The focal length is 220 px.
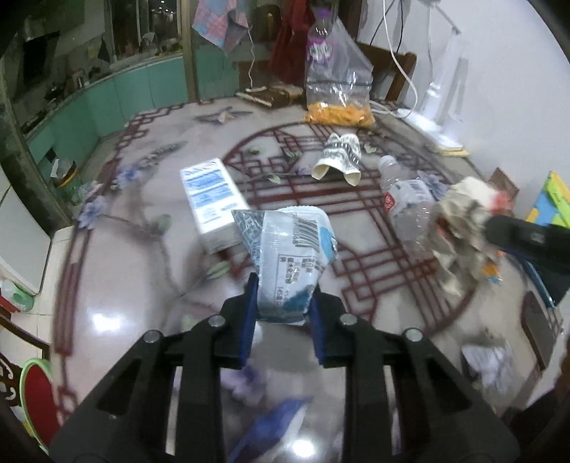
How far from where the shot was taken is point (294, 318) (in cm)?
10.7

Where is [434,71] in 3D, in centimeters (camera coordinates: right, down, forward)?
(47.0, -47.7, 43.7)

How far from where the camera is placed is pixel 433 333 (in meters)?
0.163

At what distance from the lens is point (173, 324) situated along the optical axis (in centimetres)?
16.0

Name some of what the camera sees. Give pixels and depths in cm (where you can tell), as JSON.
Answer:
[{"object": "flower-patterned table", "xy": [143, 285], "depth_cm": 17.9}, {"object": "red chair", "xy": [39, 396]}, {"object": "crushed paper cup", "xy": [338, 156], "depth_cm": 26.3}]

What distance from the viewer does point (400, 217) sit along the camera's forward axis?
8.36 inches

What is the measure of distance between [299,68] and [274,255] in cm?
101.8

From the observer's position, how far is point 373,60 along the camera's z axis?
63.8 cm

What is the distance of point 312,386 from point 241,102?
559mm

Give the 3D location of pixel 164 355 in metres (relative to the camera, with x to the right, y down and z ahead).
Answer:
(-0.043, 0.047, 0.060)

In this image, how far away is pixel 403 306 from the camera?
0.184m

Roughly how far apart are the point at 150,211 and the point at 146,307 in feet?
0.410

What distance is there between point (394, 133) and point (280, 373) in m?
0.506

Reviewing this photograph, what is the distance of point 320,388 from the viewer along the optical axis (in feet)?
0.450

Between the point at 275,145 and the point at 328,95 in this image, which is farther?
the point at 328,95

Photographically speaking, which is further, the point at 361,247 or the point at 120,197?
the point at 120,197

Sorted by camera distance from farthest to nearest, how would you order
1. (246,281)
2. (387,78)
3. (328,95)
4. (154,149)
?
1. (387,78)
2. (328,95)
3. (154,149)
4. (246,281)

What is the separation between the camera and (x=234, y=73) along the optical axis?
87.2cm
